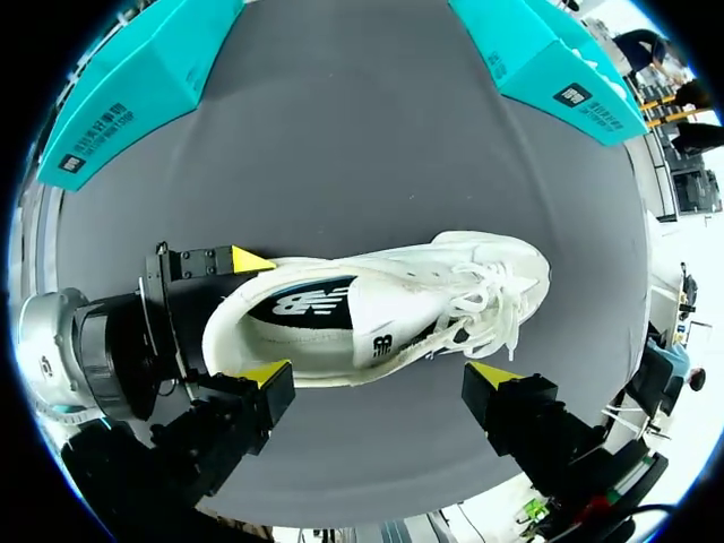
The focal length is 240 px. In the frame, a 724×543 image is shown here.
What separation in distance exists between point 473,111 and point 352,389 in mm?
347

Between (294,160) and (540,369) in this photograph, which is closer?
(294,160)

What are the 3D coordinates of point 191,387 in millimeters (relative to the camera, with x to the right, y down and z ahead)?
(-150, 87, 130)

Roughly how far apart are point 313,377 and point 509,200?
267 mm

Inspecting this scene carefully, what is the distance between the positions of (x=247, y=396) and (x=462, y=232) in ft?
0.704

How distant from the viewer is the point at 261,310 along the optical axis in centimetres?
16.3

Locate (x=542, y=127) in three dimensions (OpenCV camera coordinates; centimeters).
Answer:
(24.8, -23.1, 24.3)

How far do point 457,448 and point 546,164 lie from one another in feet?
1.350

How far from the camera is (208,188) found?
18.2 cm

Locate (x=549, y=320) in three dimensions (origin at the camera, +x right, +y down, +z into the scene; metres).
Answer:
(0.229, 0.057, 0.259)

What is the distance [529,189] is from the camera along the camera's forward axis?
0.241 meters

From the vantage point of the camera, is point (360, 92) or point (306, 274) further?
point (360, 92)

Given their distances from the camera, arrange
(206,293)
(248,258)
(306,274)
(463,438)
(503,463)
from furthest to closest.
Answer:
(503,463), (463,438), (206,293), (248,258), (306,274)

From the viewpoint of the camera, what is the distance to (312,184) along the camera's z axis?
201 mm

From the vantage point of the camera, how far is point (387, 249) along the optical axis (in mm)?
217

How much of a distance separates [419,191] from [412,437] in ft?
0.896

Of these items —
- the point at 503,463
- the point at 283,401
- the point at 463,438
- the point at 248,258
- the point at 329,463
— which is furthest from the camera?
the point at 503,463

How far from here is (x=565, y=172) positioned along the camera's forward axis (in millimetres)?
253

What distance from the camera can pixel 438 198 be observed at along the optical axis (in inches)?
8.73

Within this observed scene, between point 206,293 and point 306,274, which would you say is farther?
point 206,293

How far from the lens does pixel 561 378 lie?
0.277m

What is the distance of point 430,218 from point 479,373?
0.165 metres

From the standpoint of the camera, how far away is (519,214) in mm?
240
